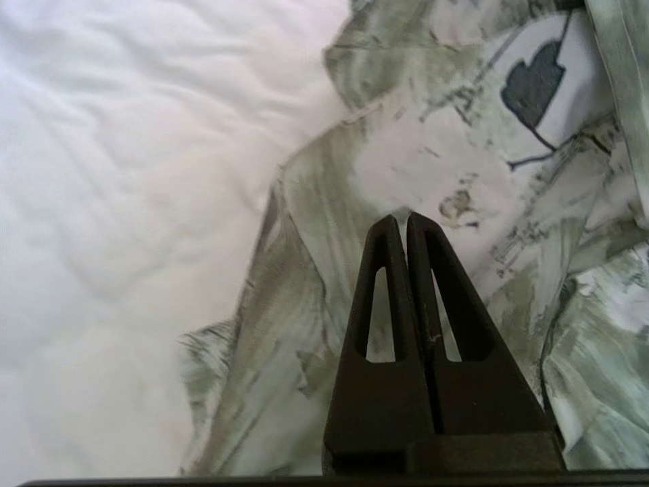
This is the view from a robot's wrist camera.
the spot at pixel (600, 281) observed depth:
29.5 centimetres
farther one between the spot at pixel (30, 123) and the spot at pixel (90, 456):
the spot at pixel (30, 123)
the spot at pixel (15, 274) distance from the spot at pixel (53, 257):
2.4 centimetres
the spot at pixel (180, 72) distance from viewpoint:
34.1 centimetres
